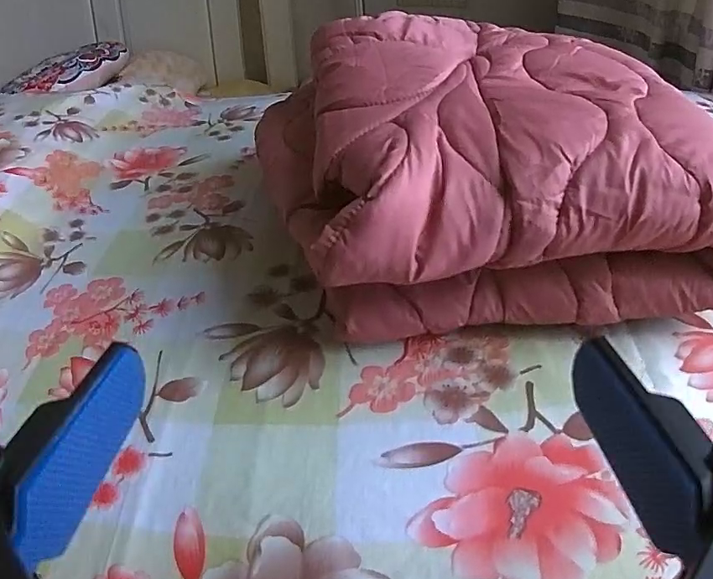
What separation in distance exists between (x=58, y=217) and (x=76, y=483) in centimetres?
37.0

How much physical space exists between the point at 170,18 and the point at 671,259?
127.0 centimetres

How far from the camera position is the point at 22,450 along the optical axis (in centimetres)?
7.2

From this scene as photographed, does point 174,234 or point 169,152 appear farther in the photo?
point 169,152

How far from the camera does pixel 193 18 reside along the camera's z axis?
3.653 feet

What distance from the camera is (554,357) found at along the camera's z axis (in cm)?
23.9

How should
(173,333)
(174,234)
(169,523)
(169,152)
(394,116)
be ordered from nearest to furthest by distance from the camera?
(169,523) < (394,116) < (173,333) < (174,234) < (169,152)

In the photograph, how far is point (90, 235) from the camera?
0.363 m

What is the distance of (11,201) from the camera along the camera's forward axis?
1.189 ft

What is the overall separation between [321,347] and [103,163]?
0.333 meters

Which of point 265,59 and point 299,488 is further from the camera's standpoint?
point 265,59

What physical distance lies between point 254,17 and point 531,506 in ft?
4.105

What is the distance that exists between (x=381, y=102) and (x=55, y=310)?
0.238 metres

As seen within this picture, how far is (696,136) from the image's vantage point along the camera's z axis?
202 millimetres

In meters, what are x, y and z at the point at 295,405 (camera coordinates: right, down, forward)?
(-0.027, 0.053, 0.231)

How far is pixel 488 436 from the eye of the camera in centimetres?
20.8

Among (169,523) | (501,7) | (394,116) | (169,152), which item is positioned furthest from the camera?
(501,7)

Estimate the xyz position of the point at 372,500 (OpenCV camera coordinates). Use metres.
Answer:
(0.006, 0.082, 0.189)

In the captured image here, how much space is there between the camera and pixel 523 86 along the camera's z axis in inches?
9.45

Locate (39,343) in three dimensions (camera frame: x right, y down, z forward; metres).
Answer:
(-0.188, 0.040, 0.266)

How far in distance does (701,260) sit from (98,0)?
4.569ft

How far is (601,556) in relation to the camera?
0.510 ft

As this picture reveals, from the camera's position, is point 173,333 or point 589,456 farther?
point 173,333
